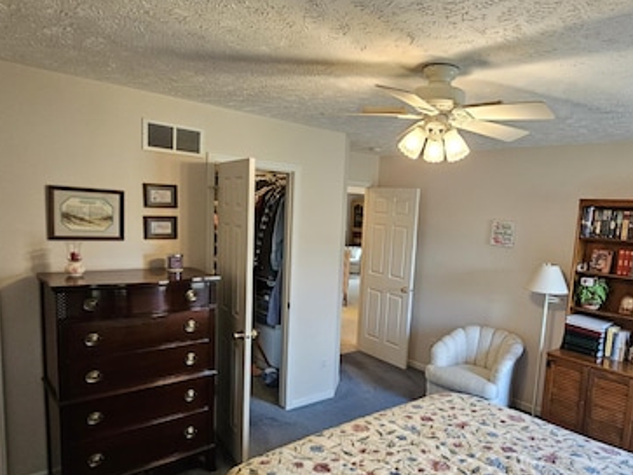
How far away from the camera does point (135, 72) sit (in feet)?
8.77

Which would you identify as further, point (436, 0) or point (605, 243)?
point (605, 243)

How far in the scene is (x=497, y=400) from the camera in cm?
354

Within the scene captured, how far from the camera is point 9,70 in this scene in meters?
2.72

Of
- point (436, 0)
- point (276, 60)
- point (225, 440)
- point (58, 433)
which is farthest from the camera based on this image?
point (225, 440)

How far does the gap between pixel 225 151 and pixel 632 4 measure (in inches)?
104

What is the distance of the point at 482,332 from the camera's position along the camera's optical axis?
4.10 meters

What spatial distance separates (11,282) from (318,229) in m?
2.04

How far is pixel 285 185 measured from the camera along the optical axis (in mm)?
4013

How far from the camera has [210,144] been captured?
339 cm

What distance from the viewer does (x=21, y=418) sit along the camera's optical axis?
9.42ft

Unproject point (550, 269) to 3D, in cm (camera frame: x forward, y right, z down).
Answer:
(349, 187, 26)

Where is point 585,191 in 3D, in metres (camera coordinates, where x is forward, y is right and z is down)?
(3.58, 2.20, -0.38)

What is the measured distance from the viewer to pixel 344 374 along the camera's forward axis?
15.7ft

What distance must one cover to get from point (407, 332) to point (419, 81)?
127 inches

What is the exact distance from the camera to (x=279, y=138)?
144 inches

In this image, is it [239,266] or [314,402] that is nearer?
[239,266]

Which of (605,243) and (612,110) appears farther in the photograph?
(605,243)

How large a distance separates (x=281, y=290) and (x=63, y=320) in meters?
1.75

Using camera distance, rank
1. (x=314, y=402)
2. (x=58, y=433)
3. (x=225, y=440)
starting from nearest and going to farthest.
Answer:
(x=58, y=433)
(x=225, y=440)
(x=314, y=402)

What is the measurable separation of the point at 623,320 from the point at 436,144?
2.45 meters

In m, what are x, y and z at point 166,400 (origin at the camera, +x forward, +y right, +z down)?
(2.80, -0.85, 0.96)

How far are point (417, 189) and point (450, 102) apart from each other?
9.99 ft
